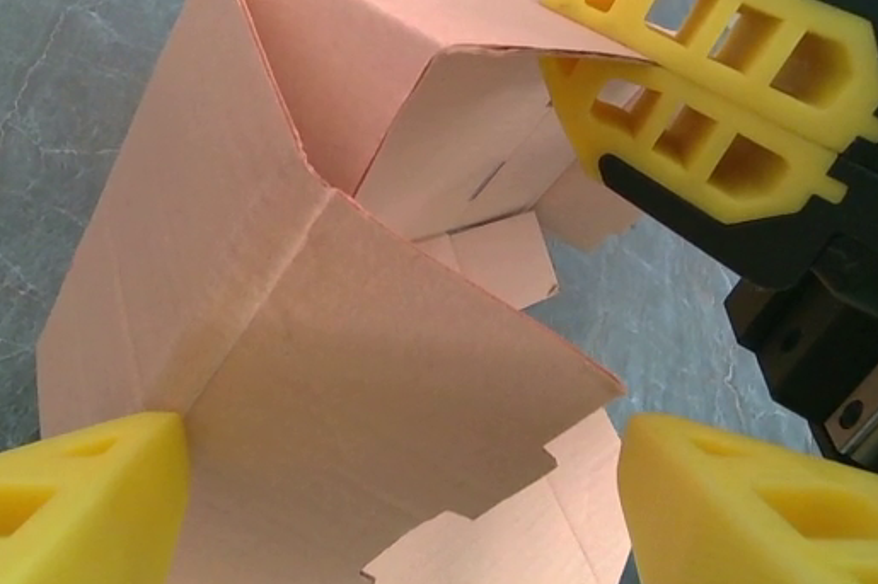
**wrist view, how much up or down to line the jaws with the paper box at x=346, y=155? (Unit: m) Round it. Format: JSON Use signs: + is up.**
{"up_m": 0.04}

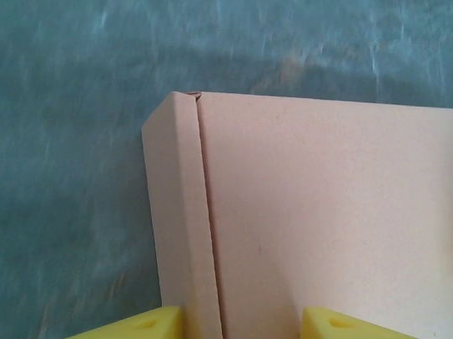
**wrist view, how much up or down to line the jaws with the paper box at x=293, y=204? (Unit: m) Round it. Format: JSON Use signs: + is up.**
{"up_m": 0.03}

